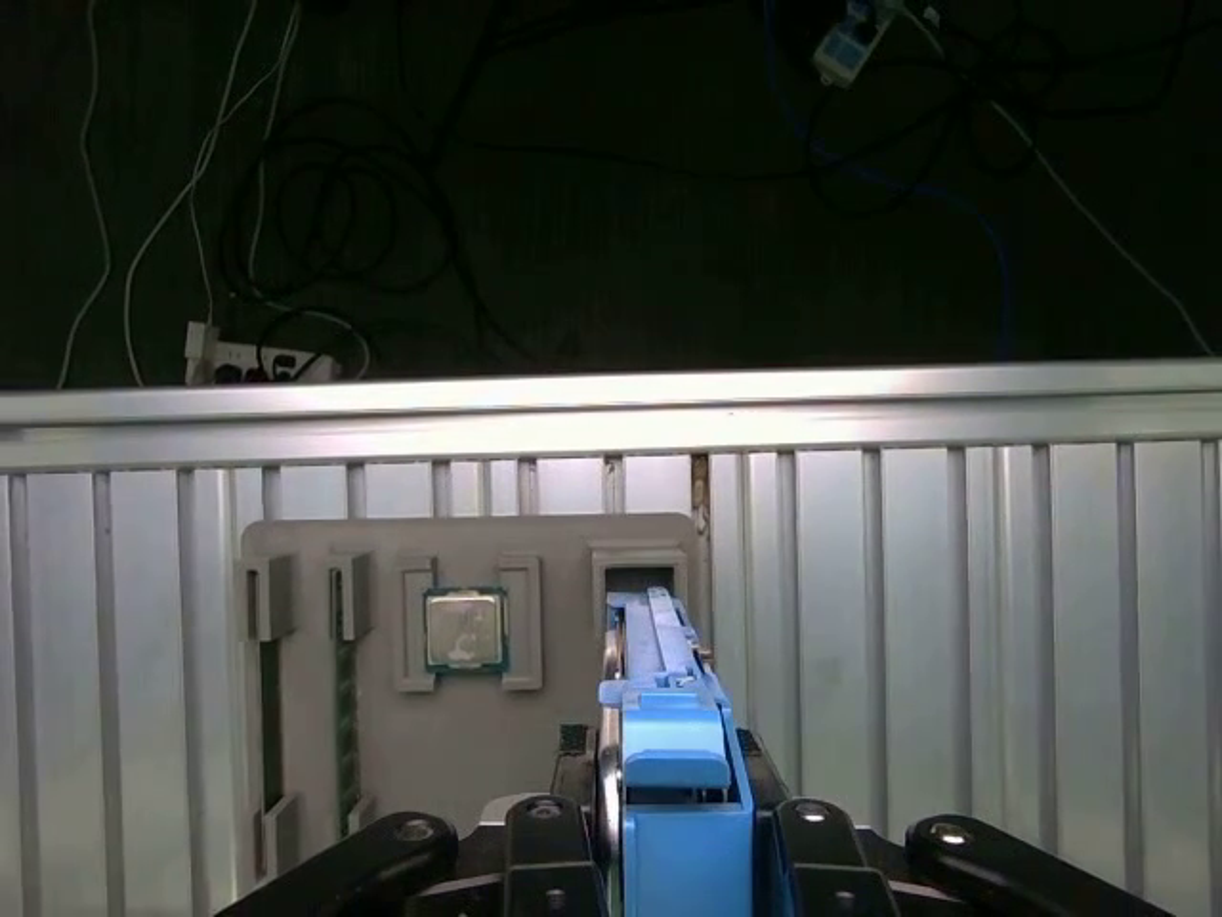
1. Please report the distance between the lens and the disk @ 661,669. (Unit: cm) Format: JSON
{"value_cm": 18}
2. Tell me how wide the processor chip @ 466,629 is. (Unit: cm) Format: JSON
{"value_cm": 4}
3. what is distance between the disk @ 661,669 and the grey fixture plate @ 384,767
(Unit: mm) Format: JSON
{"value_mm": 222}
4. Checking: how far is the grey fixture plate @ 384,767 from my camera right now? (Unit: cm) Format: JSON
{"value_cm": 34}
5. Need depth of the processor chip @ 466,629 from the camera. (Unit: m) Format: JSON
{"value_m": 0.33}
